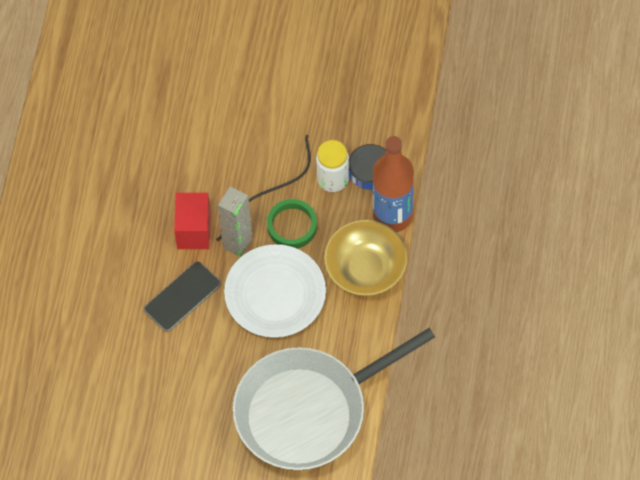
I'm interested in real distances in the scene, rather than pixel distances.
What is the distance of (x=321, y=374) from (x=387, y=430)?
945mm

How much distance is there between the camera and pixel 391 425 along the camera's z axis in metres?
5.972

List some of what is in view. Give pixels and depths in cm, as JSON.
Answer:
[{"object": "plate", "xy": [275, 290], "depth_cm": 512.3}, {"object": "box", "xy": [235, 221], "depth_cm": 501.5}]

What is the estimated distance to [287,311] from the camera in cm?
510.5

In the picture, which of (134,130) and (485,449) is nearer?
(134,130)

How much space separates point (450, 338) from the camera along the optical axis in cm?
605.7

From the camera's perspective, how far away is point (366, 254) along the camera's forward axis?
515.1 cm

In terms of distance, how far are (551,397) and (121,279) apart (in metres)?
1.259

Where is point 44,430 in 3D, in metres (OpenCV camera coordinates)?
(-0.510, 0.352, 5.017)

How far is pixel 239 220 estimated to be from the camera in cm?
502.6

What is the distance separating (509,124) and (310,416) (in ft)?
4.828

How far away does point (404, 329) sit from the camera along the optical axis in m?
6.069

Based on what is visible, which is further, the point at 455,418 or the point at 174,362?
the point at 455,418

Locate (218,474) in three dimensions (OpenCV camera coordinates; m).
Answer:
(-0.186, 0.430, 4.974)

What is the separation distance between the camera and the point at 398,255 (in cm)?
512.9

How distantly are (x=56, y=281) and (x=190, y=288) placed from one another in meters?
0.256

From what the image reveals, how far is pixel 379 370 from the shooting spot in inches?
197.07

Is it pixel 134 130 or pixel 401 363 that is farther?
pixel 401 363
